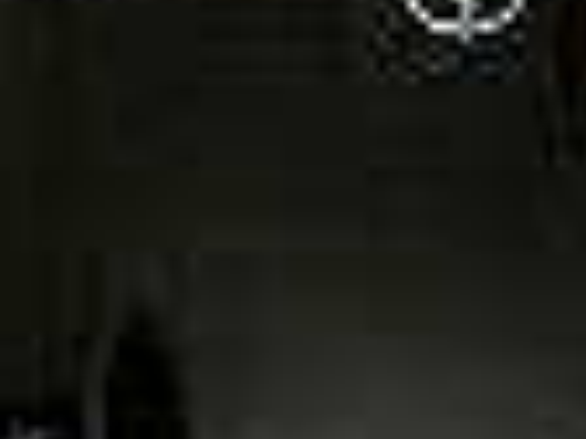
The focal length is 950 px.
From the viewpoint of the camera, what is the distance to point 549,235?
1.361 ft

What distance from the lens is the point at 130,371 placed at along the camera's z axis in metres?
0.414

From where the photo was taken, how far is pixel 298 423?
0.410 metres

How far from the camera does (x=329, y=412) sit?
16.15 inches

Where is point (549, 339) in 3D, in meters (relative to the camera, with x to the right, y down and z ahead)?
(0.104, 0.050, 0.409)

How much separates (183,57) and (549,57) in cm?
15.9

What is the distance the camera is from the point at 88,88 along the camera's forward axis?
48.6 centimetres

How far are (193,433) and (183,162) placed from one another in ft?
0.401

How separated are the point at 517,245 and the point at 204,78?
0.156 meters

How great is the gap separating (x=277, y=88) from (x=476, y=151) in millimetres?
91

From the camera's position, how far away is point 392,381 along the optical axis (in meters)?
0.411

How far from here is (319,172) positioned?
426 mm

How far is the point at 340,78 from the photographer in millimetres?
431

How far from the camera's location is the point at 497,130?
422 millimetres

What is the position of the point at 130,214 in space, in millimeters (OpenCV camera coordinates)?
(-74, -2, 427)

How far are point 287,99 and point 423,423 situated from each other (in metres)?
0.153

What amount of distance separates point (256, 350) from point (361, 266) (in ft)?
0.191

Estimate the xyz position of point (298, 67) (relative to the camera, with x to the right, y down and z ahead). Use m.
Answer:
(0.001, -0.069, 0.434)
